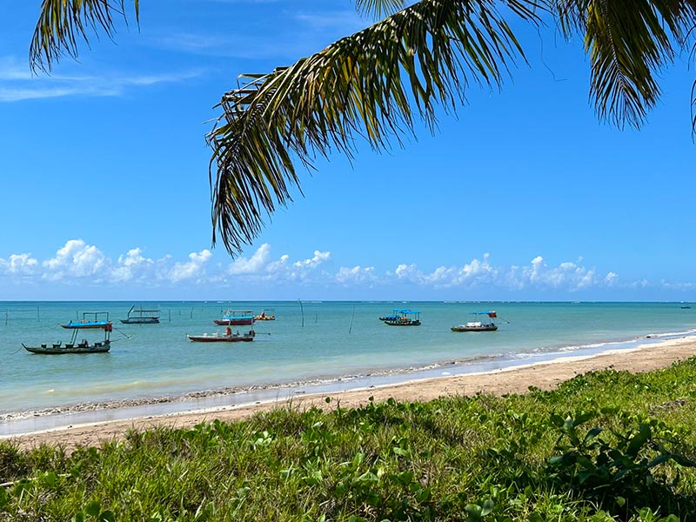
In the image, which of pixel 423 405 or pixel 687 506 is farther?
pixel 423 405

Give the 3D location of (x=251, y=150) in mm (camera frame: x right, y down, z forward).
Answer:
(-623, -713, 3805)

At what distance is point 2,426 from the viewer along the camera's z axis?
43.1 ft

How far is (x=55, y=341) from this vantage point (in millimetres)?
45281

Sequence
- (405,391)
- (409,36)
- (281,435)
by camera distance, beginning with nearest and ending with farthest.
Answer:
1. (409,36)
2. (281,435)
3. (405,391)

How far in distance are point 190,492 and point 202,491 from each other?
0.24 feet

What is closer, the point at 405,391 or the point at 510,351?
the point at 405,391

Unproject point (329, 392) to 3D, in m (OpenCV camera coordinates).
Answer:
(-0.52, 3.63, 16.19)

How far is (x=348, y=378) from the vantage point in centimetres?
2067

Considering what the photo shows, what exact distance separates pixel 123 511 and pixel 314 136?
8.02ft

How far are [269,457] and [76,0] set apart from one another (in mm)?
3000

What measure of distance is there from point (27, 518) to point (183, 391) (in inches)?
629

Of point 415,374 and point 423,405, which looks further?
point 415,374

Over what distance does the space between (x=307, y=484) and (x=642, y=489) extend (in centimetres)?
171

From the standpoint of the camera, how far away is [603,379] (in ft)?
30.0

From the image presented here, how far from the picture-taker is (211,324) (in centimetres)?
7406

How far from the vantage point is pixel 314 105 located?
3.76 meters

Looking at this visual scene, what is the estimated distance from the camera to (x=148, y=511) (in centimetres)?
275

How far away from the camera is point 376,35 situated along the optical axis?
3668 millimetres

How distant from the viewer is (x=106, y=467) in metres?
3.41

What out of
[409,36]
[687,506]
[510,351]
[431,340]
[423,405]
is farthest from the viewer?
[431,340]

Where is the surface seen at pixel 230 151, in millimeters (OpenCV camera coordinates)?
(-761, -710, 3820)

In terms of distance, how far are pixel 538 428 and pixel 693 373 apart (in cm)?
634
